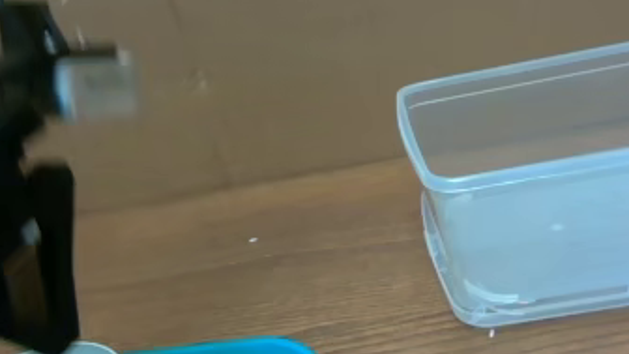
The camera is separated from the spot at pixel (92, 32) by 58.9 cm.
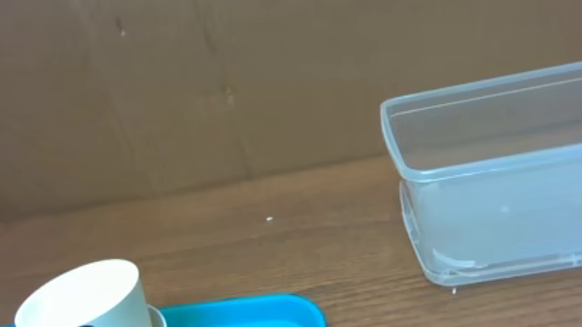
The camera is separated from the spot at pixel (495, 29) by 53.9 cm.
